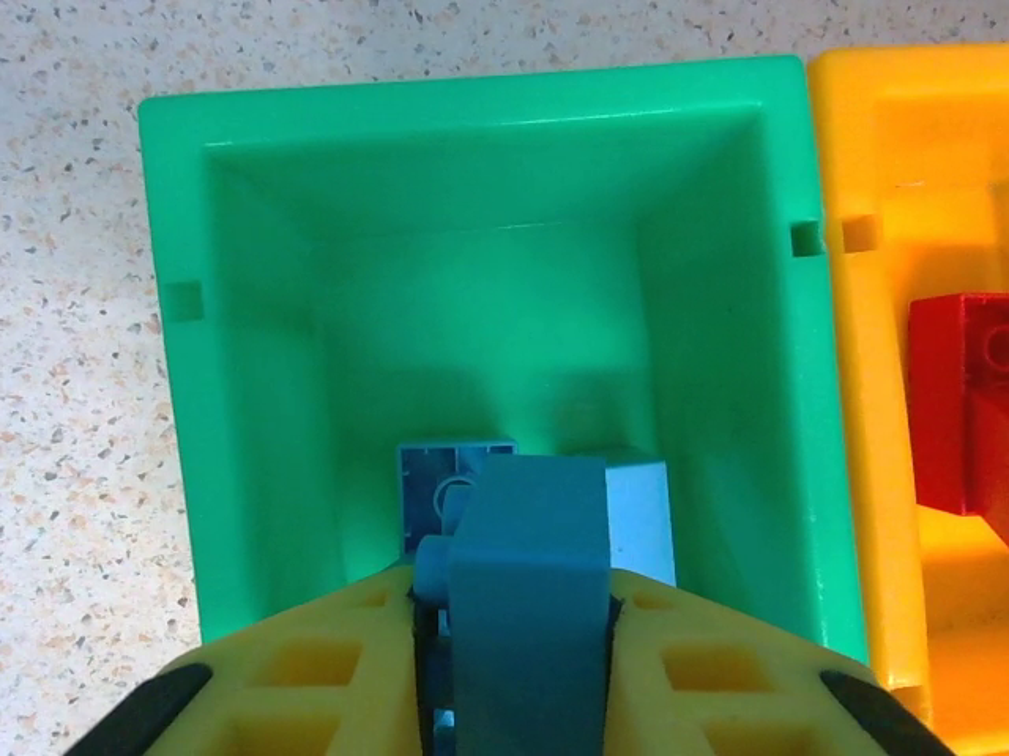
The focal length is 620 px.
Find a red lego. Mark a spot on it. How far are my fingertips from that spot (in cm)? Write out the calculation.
Where the fingertips would meet: at (512, 602), depth ~ 9.3 cm
Red lego: at (957, 331), depth ~ 17.3 cm
Forward = object depth - fingertip depth = 17.3 - 9.3 = 8.0 cm
Right of the fingertips ~ 12.8 cm
Down from the fingertips ~ -4.7 cm
Straight-line distance = sqrt(forward**2 + right**2 + down**2) = sqrt(8.0**2 + 12.8**2 + (-4.7)**2) = 15.8 cm
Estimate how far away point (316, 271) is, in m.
0.174
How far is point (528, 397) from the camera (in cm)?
18.4
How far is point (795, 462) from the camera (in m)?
0.114
